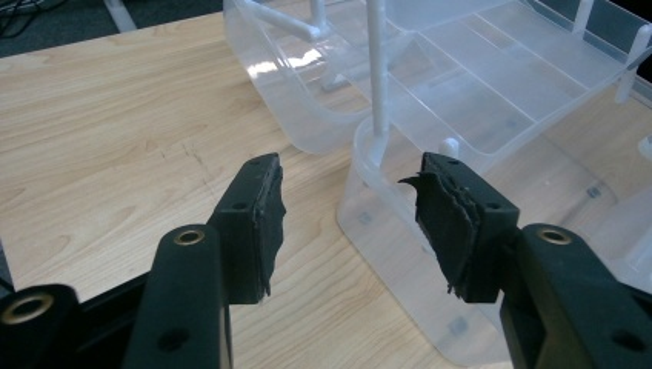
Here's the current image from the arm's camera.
[INFO] 3D distance between point (620, 166) and point (409, 283): 347 millimetres
[INFO] 3D distance between point (257, 288) and point (31, 23): 1799 millimetres
[INFO] 3D distance between point (23, 285) and point (80, 325): 249 millimetres
[INFO] point (31, 23) camera range: 1309 millimetres
[INFO] point (620, 166)/point (80, 325) closer to camera: point (80, 325)
[INFO] camera-nearest of point (257, 288) and point (409, 283): point (257, 288)
[INFO] viewer distance to point (309, 282): 271 millimetres
[INFO] point (23, 285) z-depth: 238 millimetres
